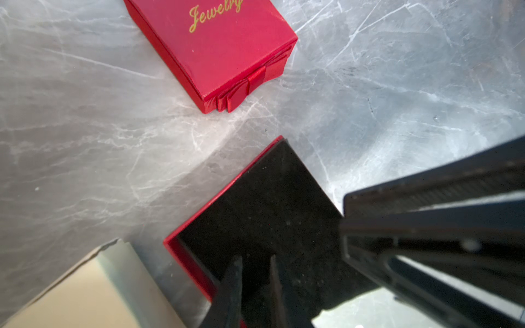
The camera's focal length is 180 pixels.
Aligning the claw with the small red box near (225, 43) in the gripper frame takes 2.1 centimetres left and 9.7 centimetres up.
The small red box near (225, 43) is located 12.6 centimetres from the end effector's fingertips.
